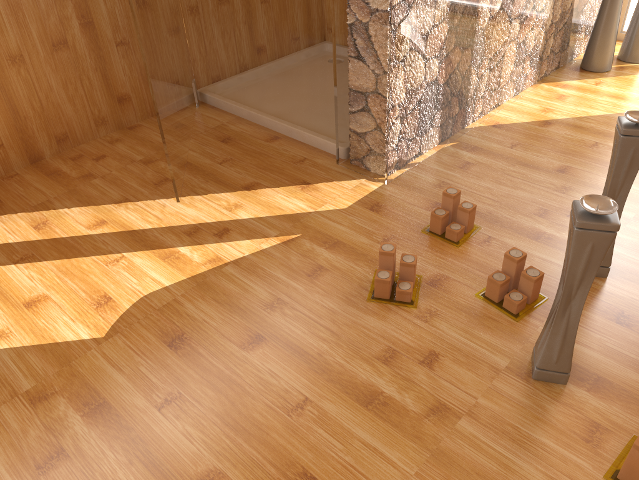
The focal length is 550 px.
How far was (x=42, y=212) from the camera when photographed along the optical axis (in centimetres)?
202

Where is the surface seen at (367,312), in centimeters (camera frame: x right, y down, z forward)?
(13, 20, 152)

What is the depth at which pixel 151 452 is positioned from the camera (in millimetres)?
1209

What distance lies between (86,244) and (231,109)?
3.50 feet

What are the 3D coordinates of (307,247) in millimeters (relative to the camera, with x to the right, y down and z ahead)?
(-39, 25, 1770)

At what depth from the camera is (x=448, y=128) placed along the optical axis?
223 cm

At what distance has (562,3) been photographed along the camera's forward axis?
256 cm

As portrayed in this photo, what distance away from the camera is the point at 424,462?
3.80 ft

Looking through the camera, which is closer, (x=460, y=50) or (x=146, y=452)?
(x=146, y=452)

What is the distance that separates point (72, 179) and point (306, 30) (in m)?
1.63

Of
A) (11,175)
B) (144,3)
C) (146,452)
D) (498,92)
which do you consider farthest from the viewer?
(498,92)

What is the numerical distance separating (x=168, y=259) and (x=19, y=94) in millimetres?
1038

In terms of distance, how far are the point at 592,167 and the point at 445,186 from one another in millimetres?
574

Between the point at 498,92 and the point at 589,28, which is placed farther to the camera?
the point at 589,28

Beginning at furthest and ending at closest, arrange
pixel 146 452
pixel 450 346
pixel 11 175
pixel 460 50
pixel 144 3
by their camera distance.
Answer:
pixel 11 175 → pixel 460 50 → pixel 144 3 → pixel 450 346 → pixel 146 452

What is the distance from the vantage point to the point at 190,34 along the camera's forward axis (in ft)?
8.63

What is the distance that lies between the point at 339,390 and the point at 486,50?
1.56 meters

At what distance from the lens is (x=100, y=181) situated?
2.18 metres

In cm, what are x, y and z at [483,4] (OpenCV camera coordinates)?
(61, -88, 206)

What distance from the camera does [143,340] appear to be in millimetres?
1480

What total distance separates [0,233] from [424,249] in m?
1.45

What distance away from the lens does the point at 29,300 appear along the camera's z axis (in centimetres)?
163

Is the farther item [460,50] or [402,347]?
[460,50]
